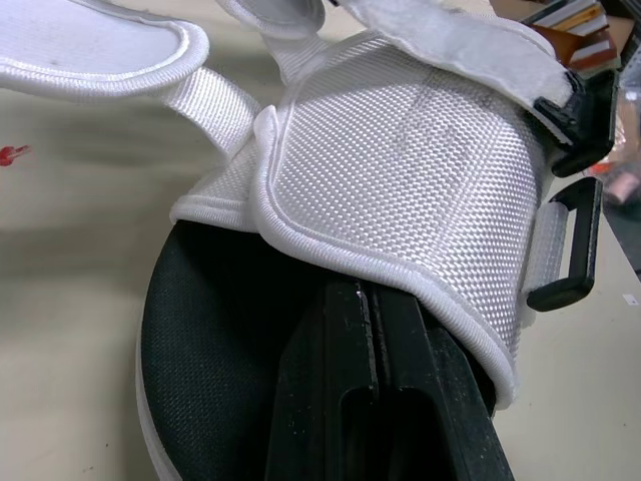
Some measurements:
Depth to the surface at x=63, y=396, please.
~9.2 cm
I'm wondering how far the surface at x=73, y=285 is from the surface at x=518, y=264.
~11.9 cm
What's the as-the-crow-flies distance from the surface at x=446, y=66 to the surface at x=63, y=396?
~12.4 cm
